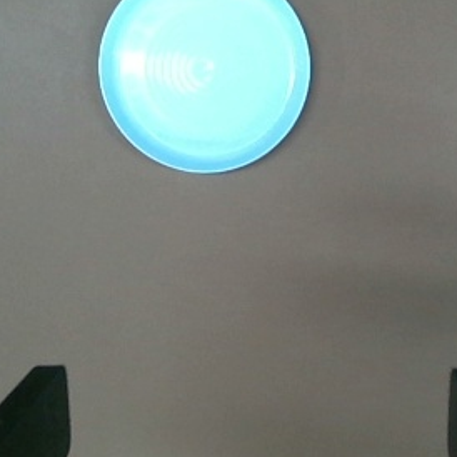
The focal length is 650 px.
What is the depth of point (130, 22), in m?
0.57
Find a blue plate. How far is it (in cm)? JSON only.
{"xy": [202, 65], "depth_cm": 58.1}
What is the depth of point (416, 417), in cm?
61.5
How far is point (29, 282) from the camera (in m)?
0.59
